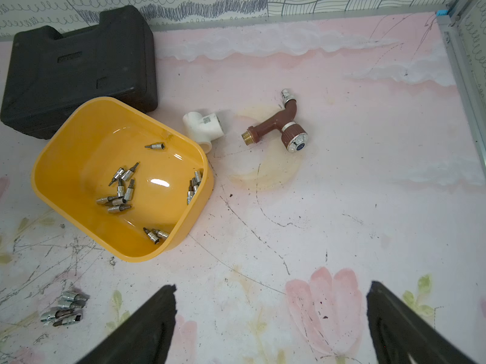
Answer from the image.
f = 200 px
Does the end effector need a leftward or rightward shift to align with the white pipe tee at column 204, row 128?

Left

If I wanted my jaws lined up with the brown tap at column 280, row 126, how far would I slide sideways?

1.5 centimetres right

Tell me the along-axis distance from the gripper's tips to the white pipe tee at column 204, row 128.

Around 25.9 centimetres

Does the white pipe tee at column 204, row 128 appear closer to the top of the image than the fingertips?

Yes

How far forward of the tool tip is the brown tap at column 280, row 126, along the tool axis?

Around 27.0 centimetres

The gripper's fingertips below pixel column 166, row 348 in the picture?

No

